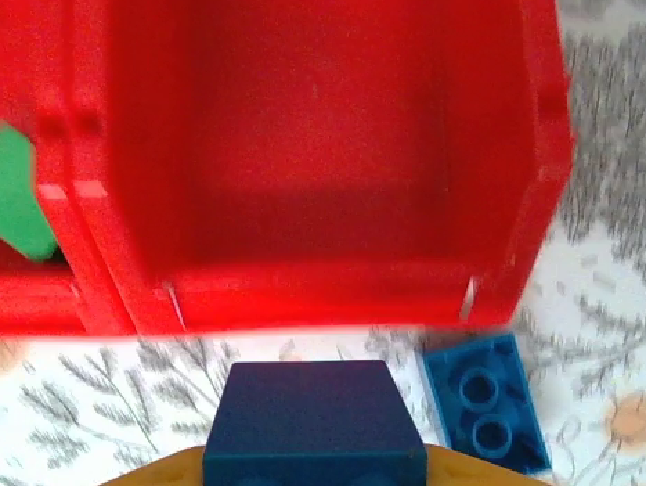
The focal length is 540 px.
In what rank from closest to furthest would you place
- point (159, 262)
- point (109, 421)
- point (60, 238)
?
point (60, 238) → point (159, 262) → point (109, 421)

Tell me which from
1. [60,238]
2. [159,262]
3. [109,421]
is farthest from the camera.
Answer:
[109,421]

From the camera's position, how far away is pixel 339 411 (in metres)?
0.08

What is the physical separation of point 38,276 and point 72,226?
37 mm

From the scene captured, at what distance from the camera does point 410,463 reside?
0.07 meters

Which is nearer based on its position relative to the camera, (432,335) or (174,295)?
(174,295)

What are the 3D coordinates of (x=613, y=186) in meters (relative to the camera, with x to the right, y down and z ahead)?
(0.110, -0.021, 0.209)

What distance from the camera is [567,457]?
7.87 inches

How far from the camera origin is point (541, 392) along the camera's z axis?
7.96 inches

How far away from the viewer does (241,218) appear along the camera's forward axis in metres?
0.20

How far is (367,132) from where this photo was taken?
0.21m

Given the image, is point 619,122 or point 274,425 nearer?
point 274,425

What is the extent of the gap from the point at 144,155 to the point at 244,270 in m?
0.04

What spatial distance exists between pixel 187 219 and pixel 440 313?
9.6cm

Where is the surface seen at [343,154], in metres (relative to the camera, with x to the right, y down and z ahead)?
(0.008, -0.033, 0.207)

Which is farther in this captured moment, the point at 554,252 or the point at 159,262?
the point at 554,252

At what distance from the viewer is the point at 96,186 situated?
130 mm

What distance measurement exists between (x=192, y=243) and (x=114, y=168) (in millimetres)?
72

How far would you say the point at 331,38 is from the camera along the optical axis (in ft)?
0.69

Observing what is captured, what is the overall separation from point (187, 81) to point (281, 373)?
146mm

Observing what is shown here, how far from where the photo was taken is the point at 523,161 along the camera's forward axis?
13.7 cm

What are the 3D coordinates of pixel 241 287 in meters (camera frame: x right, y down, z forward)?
(-0.025, 0.013, 0.161)

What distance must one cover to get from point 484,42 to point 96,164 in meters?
0.11
